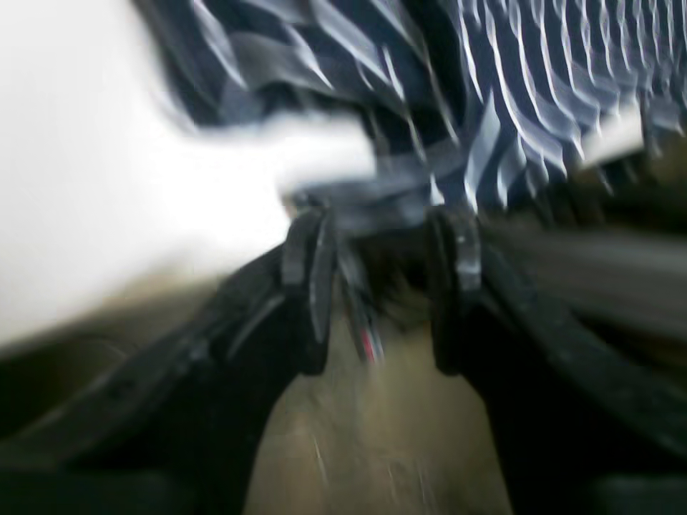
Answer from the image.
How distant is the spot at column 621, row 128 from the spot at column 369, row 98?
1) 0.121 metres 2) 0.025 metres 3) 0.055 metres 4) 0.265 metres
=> 4
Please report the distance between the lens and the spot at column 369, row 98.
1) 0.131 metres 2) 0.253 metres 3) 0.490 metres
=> 2
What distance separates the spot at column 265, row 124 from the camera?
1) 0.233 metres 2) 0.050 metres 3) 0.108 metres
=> 1
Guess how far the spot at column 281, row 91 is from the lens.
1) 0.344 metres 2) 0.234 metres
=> 2
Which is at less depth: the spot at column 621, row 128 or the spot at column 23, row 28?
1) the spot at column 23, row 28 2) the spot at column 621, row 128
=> 1
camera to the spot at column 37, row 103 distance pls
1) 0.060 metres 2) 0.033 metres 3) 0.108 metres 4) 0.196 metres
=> 4
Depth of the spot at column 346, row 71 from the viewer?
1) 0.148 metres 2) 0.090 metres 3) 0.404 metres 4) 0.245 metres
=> 4
